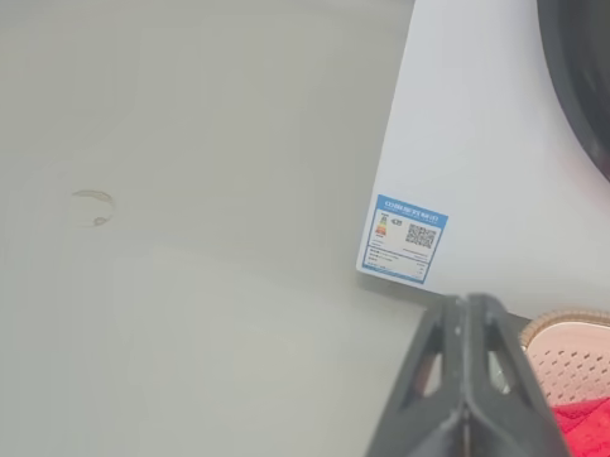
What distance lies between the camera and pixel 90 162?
80.4 cm

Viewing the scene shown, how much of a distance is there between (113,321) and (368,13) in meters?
0.72

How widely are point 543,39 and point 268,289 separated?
0.40m

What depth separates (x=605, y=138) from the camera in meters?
0.41

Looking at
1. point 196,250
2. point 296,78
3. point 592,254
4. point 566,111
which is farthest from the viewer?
point 296,78

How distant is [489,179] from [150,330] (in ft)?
1.16

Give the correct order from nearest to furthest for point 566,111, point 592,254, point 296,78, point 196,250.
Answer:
point 566,111, point 592,254, point 196,250, point 296,78

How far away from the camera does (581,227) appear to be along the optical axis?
526 millimetres

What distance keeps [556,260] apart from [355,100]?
45.7 cm

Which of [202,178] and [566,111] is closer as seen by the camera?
[566,111]

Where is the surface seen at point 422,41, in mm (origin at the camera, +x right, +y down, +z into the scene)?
(86, -136, 455)

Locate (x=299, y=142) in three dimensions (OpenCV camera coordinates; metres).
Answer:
(0.000, -0.112, 0.859)

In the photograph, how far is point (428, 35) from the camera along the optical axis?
0.45 metres

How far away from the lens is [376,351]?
0.64 metres

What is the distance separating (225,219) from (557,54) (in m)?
0.45

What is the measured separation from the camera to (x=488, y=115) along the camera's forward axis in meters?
0.48

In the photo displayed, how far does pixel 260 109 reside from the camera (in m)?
0.90

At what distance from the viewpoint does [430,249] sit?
61.5cm

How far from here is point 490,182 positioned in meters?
0.53

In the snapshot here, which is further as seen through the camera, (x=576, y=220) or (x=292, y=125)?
(x=292, y=125)

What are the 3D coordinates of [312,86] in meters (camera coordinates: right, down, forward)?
(0.018, -0.205, 0.950)

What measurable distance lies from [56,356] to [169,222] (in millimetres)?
187
